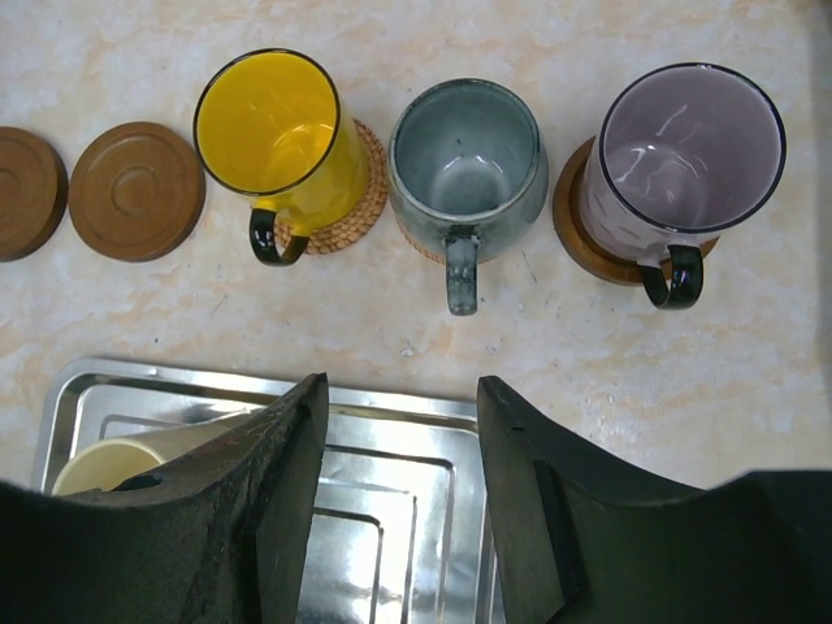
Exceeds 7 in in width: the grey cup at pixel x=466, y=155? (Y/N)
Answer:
N.
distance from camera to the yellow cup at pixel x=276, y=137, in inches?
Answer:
14.1 in, roughly.
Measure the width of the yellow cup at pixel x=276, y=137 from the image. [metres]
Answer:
Somewhere near 0.081 m.
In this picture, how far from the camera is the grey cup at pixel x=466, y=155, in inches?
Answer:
Roughly 13.6 in.
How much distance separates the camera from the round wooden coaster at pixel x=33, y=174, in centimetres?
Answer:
The camera is 39.9 cm from the round wooden coaster at pixel x=33, y=174.
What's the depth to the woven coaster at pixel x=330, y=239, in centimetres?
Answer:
Around 36.5 cm.
